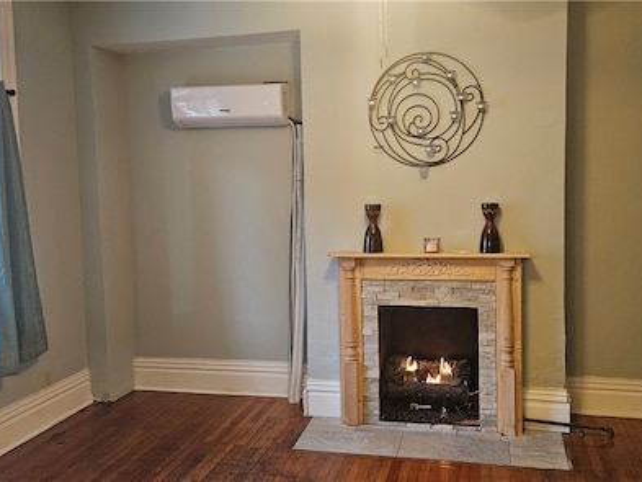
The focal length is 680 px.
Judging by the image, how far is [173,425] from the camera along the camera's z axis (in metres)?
3.72

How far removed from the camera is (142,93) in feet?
13.9

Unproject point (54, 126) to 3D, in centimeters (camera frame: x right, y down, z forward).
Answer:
(-148, -64, 383)

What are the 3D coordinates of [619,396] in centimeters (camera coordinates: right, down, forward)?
(161, 84, 368)

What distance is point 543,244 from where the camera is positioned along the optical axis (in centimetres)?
343

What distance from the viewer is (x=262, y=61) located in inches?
159

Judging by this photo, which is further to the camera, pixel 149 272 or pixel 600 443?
pixel 149 272

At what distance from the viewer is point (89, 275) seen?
409 centimetres

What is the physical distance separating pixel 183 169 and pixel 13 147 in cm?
108

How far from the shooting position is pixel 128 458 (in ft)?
10.8

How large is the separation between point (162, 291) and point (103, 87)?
4.24 ft

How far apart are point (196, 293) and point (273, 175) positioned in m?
0.89

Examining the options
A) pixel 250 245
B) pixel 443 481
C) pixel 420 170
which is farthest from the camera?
pixel 250 245

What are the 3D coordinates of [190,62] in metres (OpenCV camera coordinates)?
(-0.79, -1.07, 4.14)

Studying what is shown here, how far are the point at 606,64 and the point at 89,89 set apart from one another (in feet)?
9.38

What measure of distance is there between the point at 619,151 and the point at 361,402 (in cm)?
188

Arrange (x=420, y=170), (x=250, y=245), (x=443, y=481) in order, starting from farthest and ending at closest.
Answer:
(x=250, y=245) > (x=420, y=170) > (x=443, y=481)

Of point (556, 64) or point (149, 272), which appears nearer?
point (556, 64)

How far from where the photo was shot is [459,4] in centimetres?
342

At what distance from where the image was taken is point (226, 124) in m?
4.08

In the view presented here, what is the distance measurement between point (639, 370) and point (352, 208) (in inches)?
69.5

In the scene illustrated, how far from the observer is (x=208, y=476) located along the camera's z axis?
3075mm
